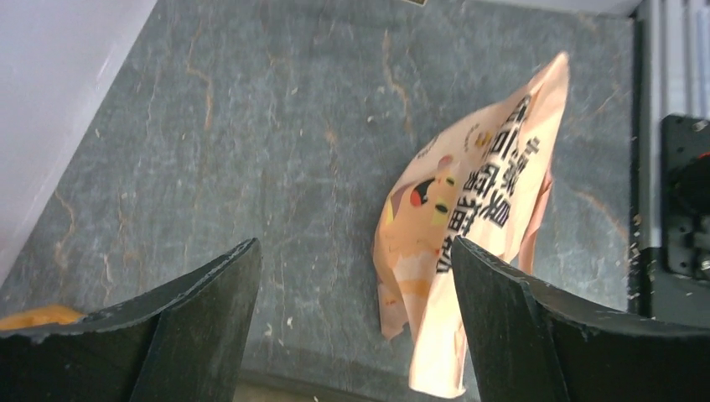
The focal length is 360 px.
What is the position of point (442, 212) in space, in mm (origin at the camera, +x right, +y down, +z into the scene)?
(77, 10, 318)

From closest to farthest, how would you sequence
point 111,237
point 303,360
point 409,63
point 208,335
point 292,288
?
point 208,335
point 303,360
point 292,288
point 111,237
point 409,63

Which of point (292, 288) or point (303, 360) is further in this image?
point (292, 288)

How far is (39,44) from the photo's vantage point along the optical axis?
17.14 inches

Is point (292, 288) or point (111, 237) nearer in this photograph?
point (292, 288)

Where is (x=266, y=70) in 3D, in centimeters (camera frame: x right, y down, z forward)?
(-12.5, -18.4, 51.2)

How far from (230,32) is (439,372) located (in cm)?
52.9

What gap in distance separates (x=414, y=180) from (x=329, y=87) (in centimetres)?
21.3

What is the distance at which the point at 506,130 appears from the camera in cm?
26.5

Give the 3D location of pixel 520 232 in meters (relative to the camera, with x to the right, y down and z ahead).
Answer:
(0.138, 0.027, 0.298)

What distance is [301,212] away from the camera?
1.445 ft

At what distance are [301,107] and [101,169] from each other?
0.275 m

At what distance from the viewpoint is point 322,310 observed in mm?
402

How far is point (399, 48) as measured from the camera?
510 mm

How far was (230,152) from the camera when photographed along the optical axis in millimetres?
474

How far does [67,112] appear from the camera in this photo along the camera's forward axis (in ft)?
1.591

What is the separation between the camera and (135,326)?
0.067 m

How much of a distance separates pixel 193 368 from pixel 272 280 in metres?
0.337

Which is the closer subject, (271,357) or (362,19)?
(271,357)

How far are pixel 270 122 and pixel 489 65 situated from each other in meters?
0.308

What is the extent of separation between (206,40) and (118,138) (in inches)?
7.41

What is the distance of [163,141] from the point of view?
0.487 m

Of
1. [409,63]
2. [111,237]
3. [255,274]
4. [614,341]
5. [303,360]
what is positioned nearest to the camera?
[614,341]
